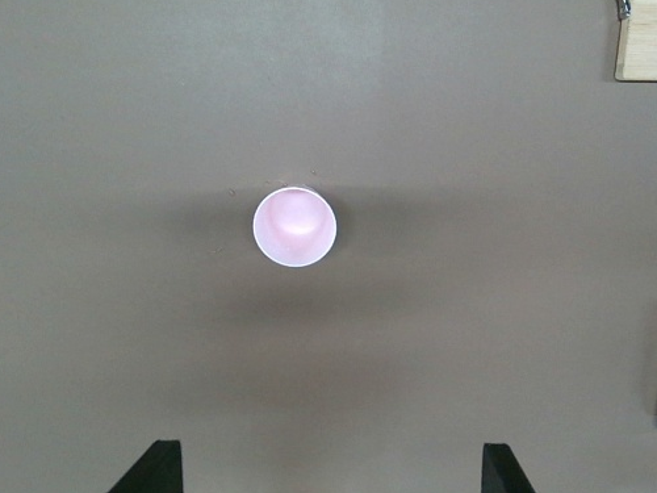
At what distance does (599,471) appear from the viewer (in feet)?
2.160

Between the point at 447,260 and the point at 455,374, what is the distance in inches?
5.77

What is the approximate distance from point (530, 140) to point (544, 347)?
254 millimetres

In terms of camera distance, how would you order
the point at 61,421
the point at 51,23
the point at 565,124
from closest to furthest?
1. the point at 51,23
2. the point at 565,124
3. the point at 61,421

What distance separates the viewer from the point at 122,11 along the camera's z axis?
497 millimetres

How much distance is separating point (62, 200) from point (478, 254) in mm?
448

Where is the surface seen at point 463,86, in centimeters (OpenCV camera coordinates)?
(14.0, -16.6, 52.2)

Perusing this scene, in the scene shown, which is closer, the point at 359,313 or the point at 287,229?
the point at 287,229

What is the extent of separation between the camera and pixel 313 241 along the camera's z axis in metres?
0.545

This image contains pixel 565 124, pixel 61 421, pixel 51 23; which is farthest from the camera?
pixel 61 421

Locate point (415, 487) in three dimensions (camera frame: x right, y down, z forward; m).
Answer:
(0.115, 0.318, 0.654)

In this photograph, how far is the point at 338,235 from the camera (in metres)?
0.562

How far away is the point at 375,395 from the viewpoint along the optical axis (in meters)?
0.615

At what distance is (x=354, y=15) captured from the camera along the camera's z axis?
50.2cm

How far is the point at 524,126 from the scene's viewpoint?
53.5 centimetres

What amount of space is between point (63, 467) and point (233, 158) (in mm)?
431

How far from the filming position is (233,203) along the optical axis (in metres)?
0.549

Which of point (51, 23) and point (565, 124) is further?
point (565, 124)

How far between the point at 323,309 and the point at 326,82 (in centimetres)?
24.6

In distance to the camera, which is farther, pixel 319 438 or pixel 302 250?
pixel 319 438

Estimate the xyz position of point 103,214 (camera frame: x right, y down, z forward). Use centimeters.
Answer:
(-23.3, -3.2, 54.8)

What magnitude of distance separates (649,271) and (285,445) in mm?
493

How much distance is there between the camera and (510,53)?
20.26 inches
